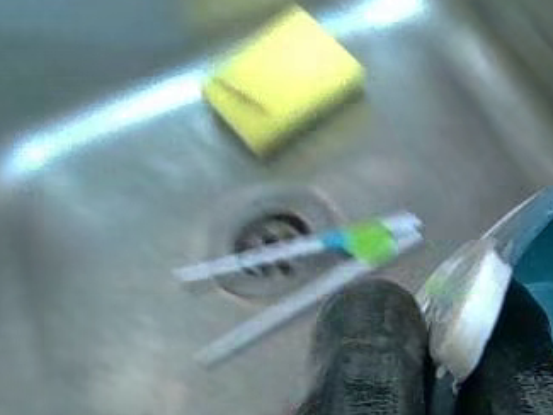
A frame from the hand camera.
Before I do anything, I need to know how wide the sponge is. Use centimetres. About 9.1 cm across.
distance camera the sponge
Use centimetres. The depth is 45.6 cm.
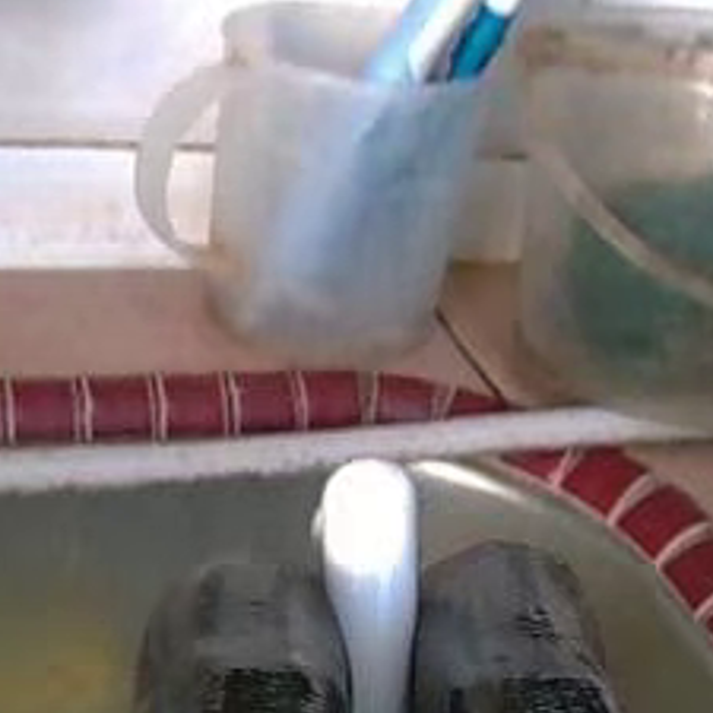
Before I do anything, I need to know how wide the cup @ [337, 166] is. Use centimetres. About 8.7 cm across.
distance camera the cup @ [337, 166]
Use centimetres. The depth is 31.7 cm.
